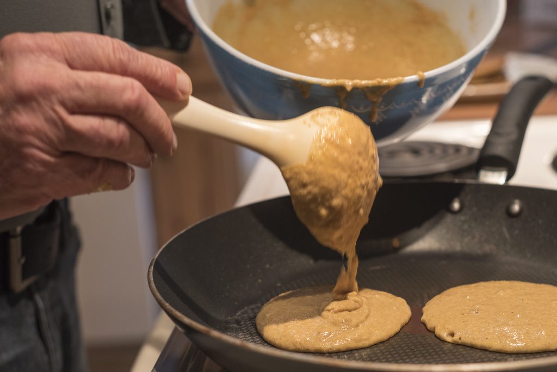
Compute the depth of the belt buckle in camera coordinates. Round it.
Approximately 77 cm.

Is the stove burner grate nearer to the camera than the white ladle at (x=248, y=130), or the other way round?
The closer one is the white ladle.

